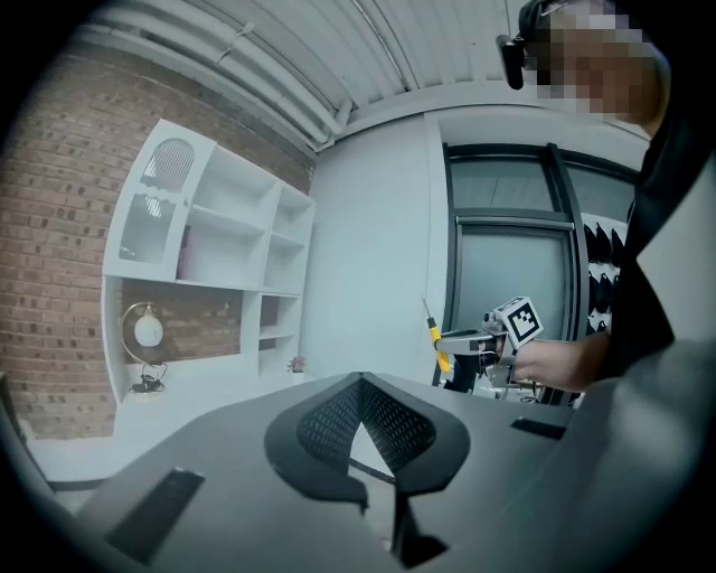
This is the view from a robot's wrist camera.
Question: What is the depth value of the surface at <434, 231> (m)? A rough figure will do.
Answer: 0.85 metres

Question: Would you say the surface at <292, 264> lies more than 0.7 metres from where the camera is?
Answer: Yes

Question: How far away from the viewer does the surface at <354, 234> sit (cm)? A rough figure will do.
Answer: 114 centimetres

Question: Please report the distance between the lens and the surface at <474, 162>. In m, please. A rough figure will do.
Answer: 1.01 metres

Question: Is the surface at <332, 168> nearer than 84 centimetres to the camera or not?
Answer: No

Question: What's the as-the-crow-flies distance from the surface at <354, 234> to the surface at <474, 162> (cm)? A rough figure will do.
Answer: 116 centimetres

